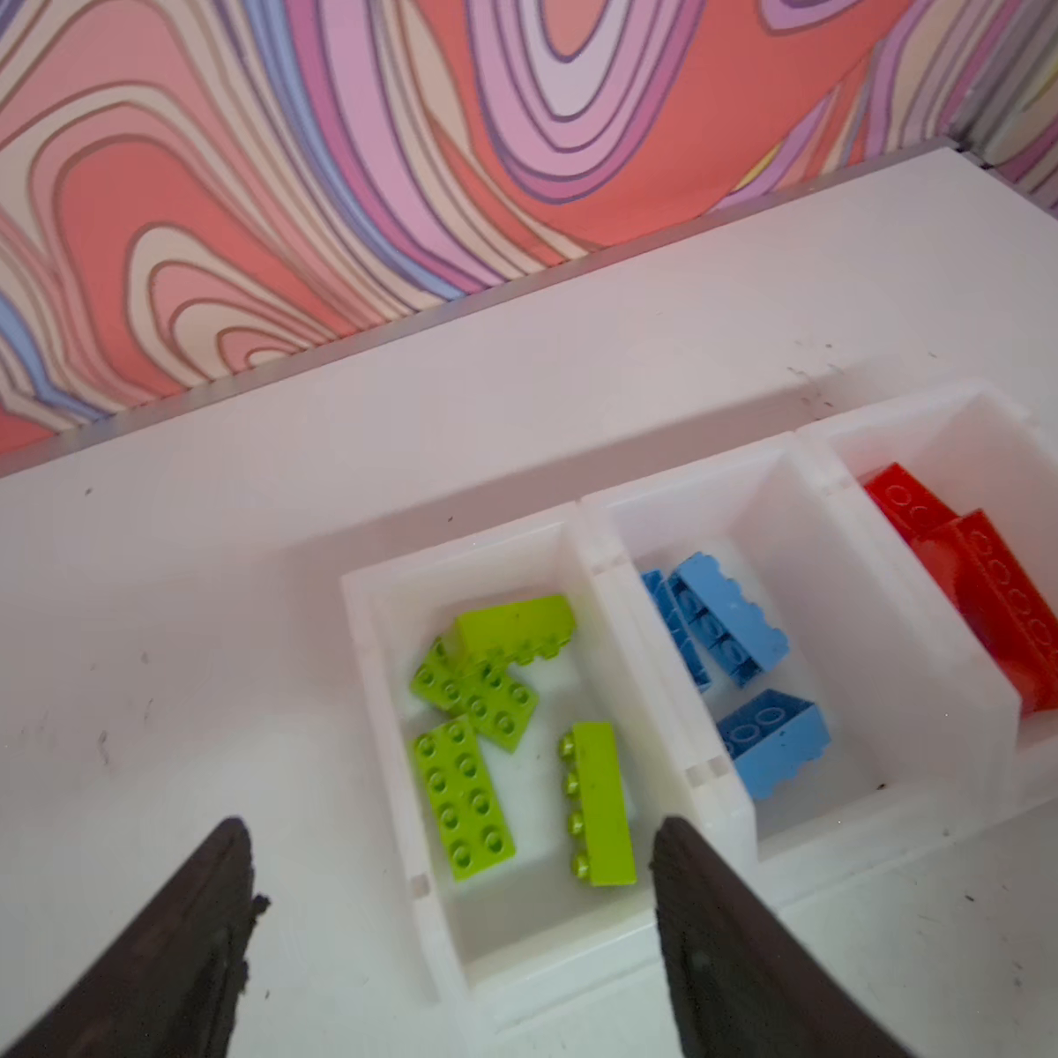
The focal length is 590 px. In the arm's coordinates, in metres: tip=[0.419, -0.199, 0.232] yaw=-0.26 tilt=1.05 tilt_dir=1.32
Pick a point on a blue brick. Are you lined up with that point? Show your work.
Blue brick: at (774, 733)
Where the gripper would land if lowered vertically: (456, 910)
Error right in the image: about 0.148 m
Error up in the image: about 0.062 m
Image right, in the arm's axes = (cos(yaw), sin(yaw)) = (cos(-0.26), sin(-0.26)) = (0.966, -0.257)
Image up, in the arm's axes = (-sin(yaw), cos(yaw)) = (0.257, 0.966)
Move = error right * image right + error up * image up = 0.148 * (0.966, -0.257) + 0.062 * (0.257, 0.966) = (0.159, 0.022) m
New position = tip + move = (0.419, -0.199) + (0.159, 0.022) = (0.578, -0.177) m
Length of the move = sqrt(0.159^2 + 0.022^2) = 0.161 m
Lined up (within 0.02 m)? 0.161 >= 0.02, so no
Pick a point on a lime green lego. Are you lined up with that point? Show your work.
Lime green lego: at (603, 861)
Where the gripper would land if lowered vertically: (456, 910)
Error right in the image: about 0.064 m
Error up in the image: about 0.015 m
Image right, in the arm's axes = (cos(yaw), sin(yaw)) = (cos(-0.26), sin(-0.26)) = (0.966, -0.257)
Image up, in the arm's axes = (-sin(yaw), cos(yaw)) = (0.257, 0.966)
Move = error right * image right + error up * image up = 0.064 * (0.966, -0.257) + 0.015 * (0.257, 0.966) = (0.066, -0.002) m
New position = tip + move = (0.419, -0.199) + (0.066, -0.002) = (0.485, -0.201) m
Length of the move = sqrt(0.066^2 + (-0.002)^2) = 0.066 m
Lined up (within 0.02 m)? 0.066 >= 0.02, so no
